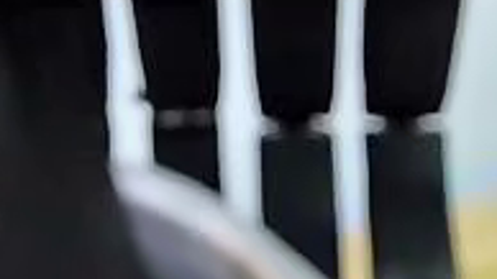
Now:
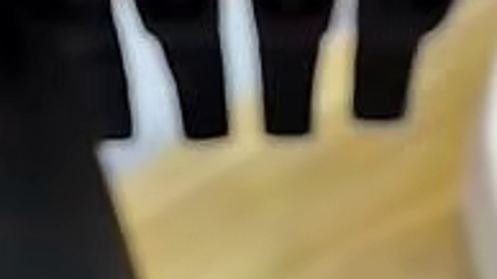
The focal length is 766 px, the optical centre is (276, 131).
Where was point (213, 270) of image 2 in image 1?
out of view
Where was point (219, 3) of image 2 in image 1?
on the gripper
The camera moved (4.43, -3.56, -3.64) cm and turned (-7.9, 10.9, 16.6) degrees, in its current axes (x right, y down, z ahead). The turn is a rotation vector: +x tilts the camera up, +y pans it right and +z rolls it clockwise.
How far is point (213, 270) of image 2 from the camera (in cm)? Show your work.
Same point in image 1: out of view, so can't triangulate
Depth by eye ~ 31.7 cm
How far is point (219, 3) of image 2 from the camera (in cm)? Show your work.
Same point in image 1: it moves with the camera, so can't triangulate
Depth by eye ~ 8.6 cm
